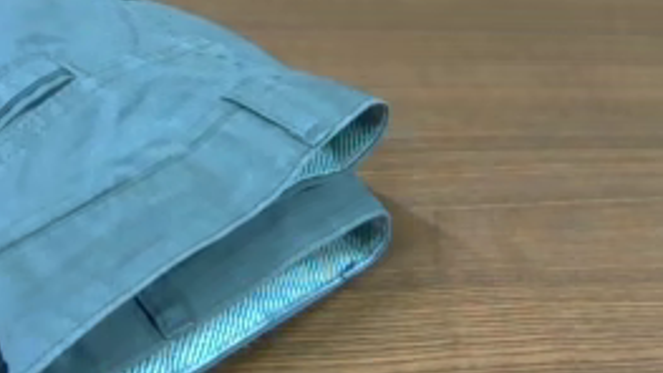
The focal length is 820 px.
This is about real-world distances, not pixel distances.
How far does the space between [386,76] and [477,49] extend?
0.074 metres

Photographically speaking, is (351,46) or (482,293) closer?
(482,293)

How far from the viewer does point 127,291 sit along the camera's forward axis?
263 mm

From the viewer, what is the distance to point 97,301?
26.0cm

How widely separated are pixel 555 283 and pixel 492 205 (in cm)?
5.6

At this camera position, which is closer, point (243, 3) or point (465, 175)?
point (465, 175)

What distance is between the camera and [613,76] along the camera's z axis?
50.5cm

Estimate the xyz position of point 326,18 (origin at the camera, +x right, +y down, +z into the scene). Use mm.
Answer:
(-3, -114, 551)

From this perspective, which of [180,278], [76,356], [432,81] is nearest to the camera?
[76,356]

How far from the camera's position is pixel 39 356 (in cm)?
24.3

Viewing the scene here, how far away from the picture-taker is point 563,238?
1.265ft

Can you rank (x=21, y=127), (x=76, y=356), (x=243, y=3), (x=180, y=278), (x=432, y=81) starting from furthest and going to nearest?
(x=243, y=3) → (x=432, y=81) → (x=21, y=127) → (x=180, y=278) → (x=76, y=356)

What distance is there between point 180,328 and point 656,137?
299 millimetres

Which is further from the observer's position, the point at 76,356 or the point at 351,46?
the point at 351,46

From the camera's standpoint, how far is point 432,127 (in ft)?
1.491

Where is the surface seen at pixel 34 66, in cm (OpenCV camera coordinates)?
(-11.7, -4.8, 33.5)

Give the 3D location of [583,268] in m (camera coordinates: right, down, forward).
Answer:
(0.115, 0.037, 0.370)

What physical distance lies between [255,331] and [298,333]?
0.035 metres

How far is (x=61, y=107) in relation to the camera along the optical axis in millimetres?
323

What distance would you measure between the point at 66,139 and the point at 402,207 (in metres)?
0.161

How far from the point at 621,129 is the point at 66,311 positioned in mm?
324

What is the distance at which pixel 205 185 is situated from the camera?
303mm

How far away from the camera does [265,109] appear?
1.094ft
